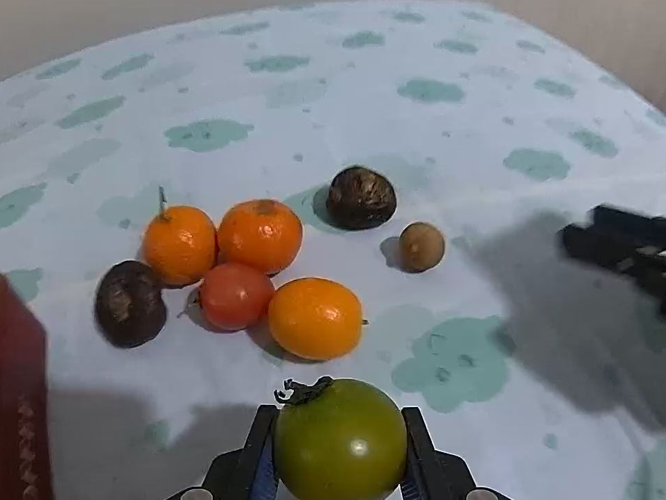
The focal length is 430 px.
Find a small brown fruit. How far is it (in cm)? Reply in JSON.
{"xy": [422, 247], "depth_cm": 21.3}
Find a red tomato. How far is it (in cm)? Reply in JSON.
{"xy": [235, 296], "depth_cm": 17.8}
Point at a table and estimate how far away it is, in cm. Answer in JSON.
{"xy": [405, 67], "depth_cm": 38.3}
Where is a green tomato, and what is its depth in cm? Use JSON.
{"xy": [340, 446], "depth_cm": 10.0}
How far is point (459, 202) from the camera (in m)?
0.261
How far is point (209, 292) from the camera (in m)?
0.179
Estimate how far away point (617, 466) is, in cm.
16.5
